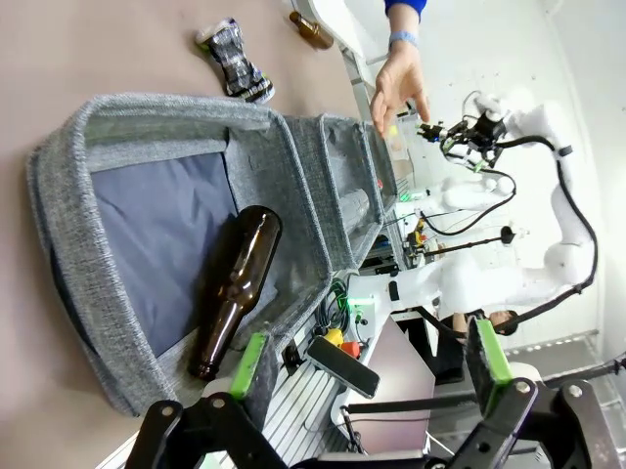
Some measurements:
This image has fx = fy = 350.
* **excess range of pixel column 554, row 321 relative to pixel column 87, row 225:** 3545 mm
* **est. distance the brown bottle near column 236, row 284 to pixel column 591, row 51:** 3673 mm
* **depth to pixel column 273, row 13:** 645 mm
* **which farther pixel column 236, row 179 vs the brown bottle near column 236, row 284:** pixel column 236, row 179
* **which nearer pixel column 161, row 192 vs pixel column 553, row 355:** pixel column 161, row 192
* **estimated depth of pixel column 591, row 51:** 2181 mm
